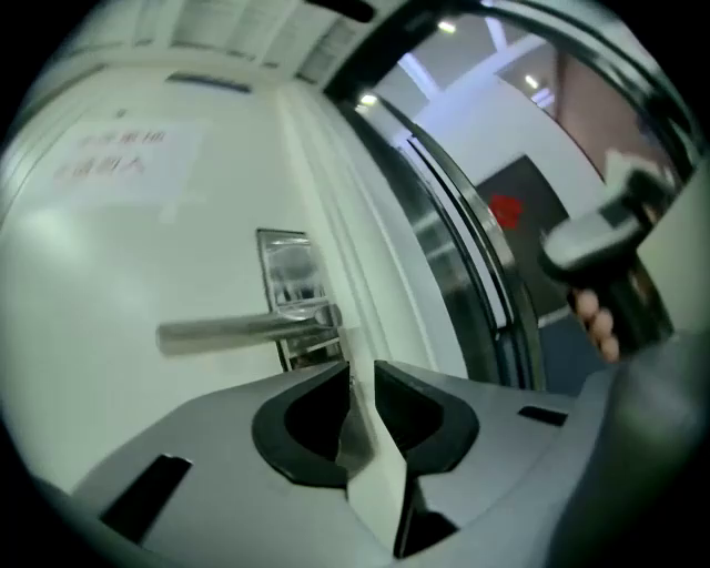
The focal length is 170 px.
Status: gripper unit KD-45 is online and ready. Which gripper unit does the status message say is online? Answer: The unit reported online is KD-45.
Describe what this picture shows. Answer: A wide-angle view past a gripper's jaws shows a pale door with a metal handle and a sign, while a hand at the right holds another device.
Can you tell if the lever handle at (237, 330) is more than 2 inches away from the camera? (Y/N) Answer: Y.
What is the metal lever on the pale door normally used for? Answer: Opening the door
The lock plate at (292, 290) is how far from the lever handle at (237, 330) (inches)? A rough figure will do. Answer: 4
